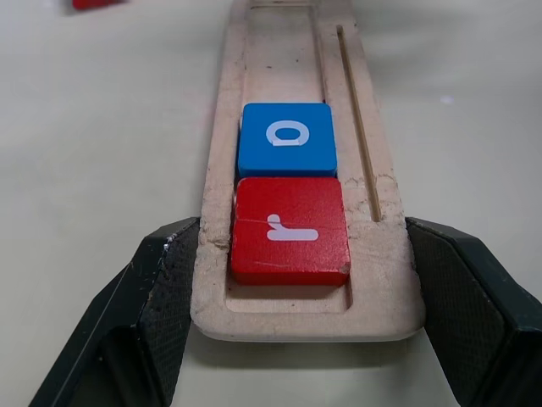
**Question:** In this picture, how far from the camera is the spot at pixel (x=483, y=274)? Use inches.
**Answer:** 2.6

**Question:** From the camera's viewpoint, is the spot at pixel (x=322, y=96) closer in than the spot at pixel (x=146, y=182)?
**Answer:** Nope

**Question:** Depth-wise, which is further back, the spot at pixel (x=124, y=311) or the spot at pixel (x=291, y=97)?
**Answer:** spot at pixel (x=291, y=97)

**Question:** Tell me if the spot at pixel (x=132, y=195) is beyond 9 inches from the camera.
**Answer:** Nope

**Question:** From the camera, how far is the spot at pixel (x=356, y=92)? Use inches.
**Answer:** 4.8

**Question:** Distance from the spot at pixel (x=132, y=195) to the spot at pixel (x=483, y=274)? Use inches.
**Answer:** 3.9

